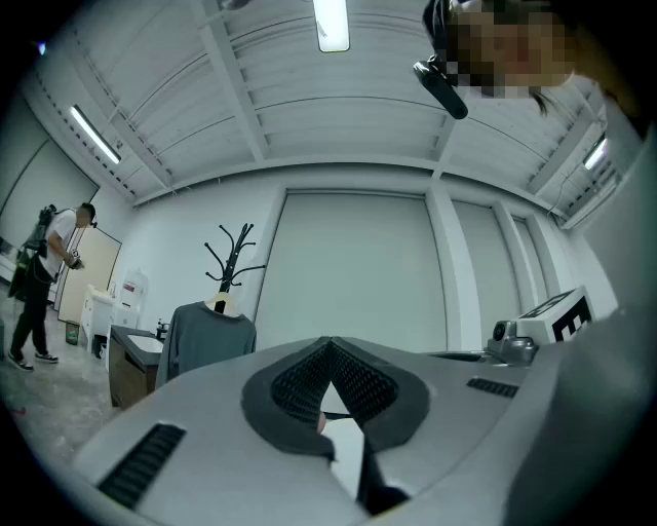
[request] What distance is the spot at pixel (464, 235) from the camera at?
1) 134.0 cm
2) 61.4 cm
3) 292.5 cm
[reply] 1
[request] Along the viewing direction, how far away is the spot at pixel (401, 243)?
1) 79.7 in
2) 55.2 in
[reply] 2
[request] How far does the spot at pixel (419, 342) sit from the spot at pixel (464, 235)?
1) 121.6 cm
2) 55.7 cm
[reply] 1
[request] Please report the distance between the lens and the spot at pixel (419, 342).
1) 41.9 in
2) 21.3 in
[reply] 1
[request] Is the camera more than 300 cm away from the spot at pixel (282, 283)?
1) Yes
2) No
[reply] 2
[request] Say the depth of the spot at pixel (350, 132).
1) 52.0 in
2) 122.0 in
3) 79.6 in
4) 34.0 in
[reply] 1
